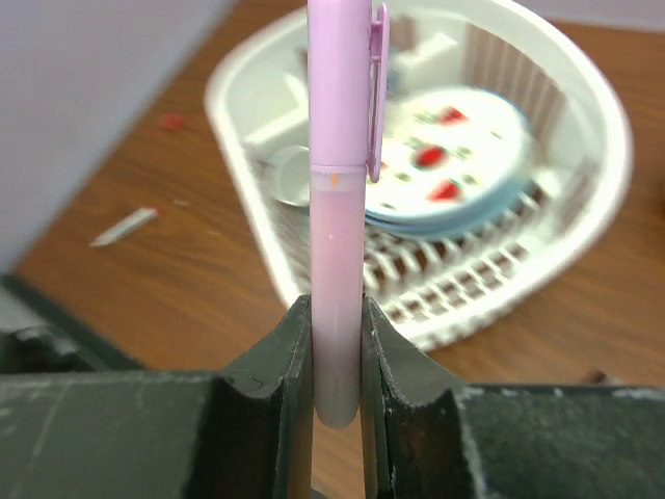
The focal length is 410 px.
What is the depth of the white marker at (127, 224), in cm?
64.0
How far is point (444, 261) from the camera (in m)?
0.448
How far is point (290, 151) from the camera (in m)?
0.468
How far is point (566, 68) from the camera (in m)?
0.369
